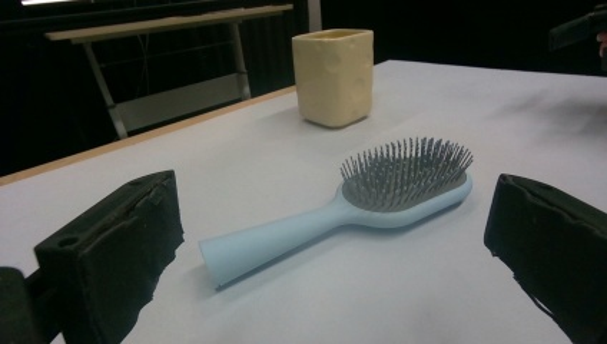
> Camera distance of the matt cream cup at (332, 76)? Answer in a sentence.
The matt cream cup at (332, 76) appears at a camera distance of 37.0 centimetres.
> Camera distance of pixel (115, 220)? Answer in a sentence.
Pixel (115, 220) appears at a camera distance of 6.4 centimetres.
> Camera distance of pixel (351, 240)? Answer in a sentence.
Pixel (351, 240) appears at a camera distance of 23.1 centimetres.
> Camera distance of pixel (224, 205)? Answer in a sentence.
Pixel (224, 205) appears at a camera distance of 28.4 centimetres.
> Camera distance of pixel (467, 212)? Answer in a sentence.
Pixel (467, 212) appears at a camera distance of 24.6 centimetres.
